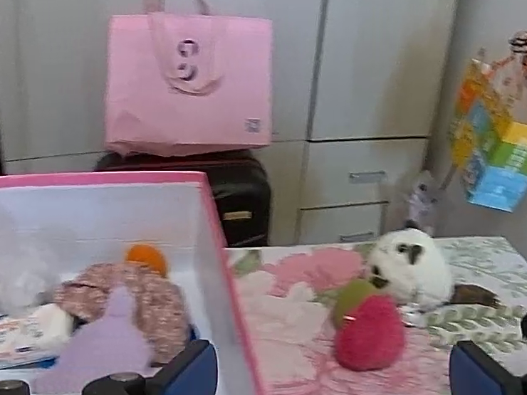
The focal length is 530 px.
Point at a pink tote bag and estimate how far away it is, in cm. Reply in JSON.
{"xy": [189, 81], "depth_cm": 94.3}
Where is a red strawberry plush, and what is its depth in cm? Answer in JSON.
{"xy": [371, 334], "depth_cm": 42.0}
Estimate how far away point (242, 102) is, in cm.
98.0
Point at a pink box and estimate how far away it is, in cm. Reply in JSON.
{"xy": [86, 216], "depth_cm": 44.2}
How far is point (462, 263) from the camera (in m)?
0.607
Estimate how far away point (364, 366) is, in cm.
42.4
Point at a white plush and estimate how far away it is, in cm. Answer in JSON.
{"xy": [407, 264], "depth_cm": 48.3}
